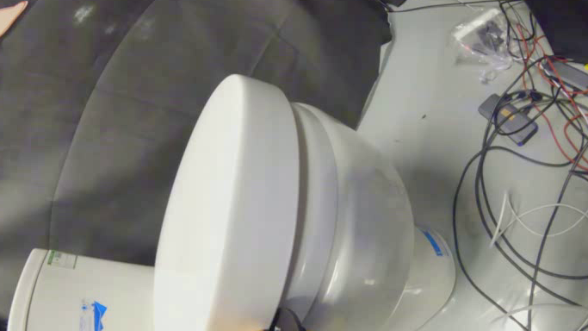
[request] Guess how far the small dark box at pixel (507, 115) is from the lens. Measure in metres. Round it. Format: JSON
[reply] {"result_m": 0.41}
[request] Estimate the distance between the camera and the pale floor at pixel (442, 120). Measure in metres. Round it. Format: JSON
[reply] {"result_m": 0.53}
[request] How far from the camera would you say the surface at (106, 64) is (metres)? Round it. Format: JSON
[reply] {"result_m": 0.52}
[request] Which one is more in the foreground, the surface at (344, 23) or the tank at pixel (89, 327)? Format: JSON
[reply] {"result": "tank at pixel (89, 327)"}
[request] The surface at (474, 232) or the surface at (359, 75), farther from camera? Format: JSON
[reply] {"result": "surface at (359, 75)"}
[request] need distance the tank at pixel (89, 327) to the small dark box at pixel (507, 115)
Measure in metres. Round it. Format: JSON
[reply] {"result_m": 0.84}
[request] How far into the scene is the surface at (65, 203), counting from the camera (metres)? Round it. Format: JSON
[reply] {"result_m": 0.53}
